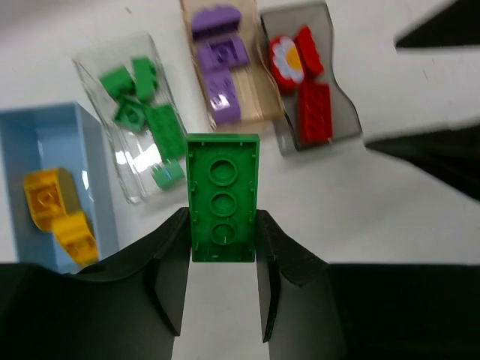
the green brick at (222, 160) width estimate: 31mm
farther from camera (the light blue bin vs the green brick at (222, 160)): The light blue bin
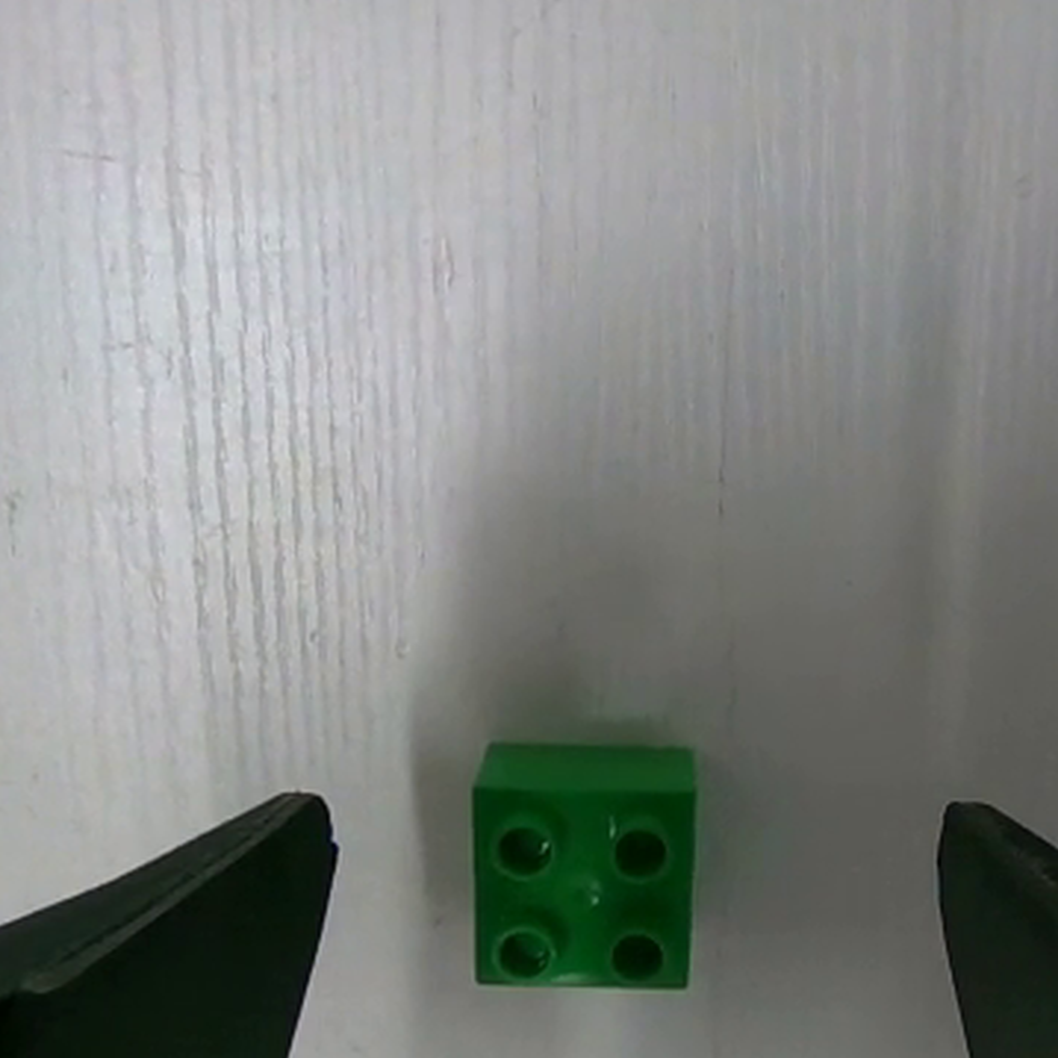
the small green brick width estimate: 31mm
